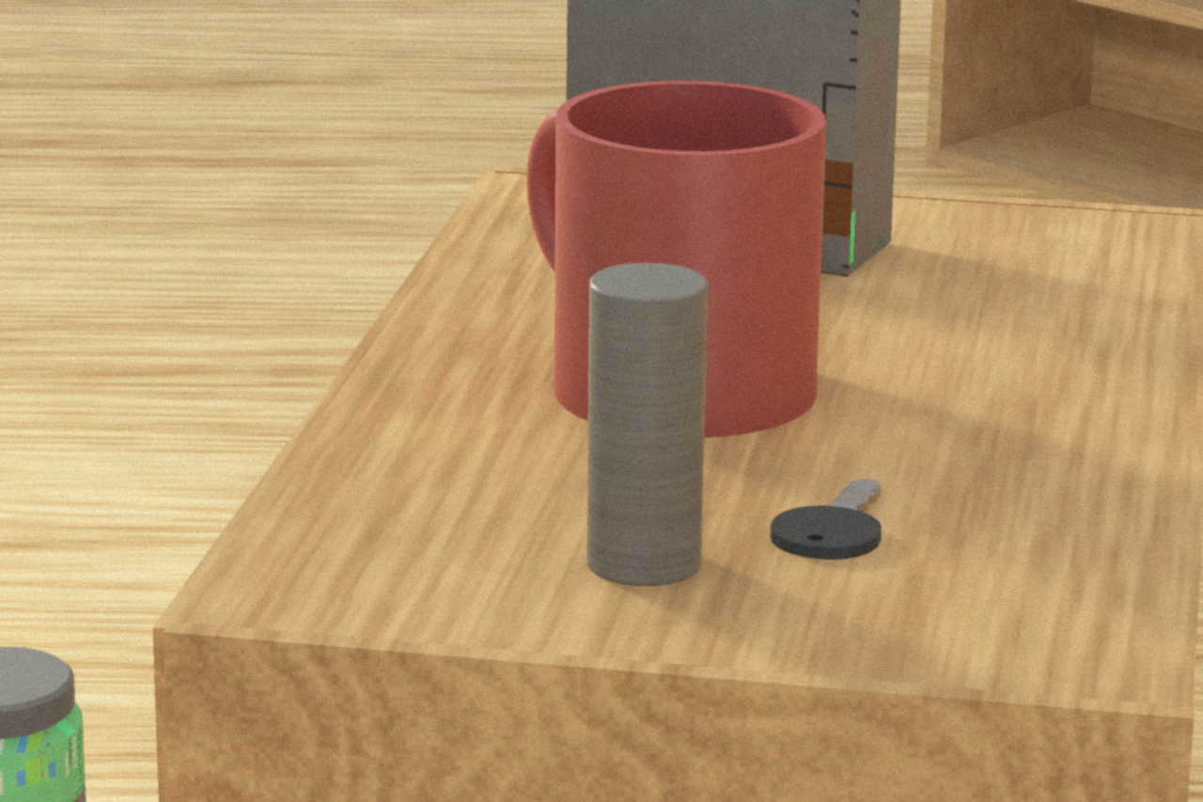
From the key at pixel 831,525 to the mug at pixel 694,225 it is 92 millimetres.
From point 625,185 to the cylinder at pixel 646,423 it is 106 millimetres.
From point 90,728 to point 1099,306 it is 787 millimetres.
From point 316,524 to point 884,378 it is 182 millimetres.
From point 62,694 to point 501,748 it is 693 millimetres.
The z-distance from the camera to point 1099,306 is 1050 millimetres.
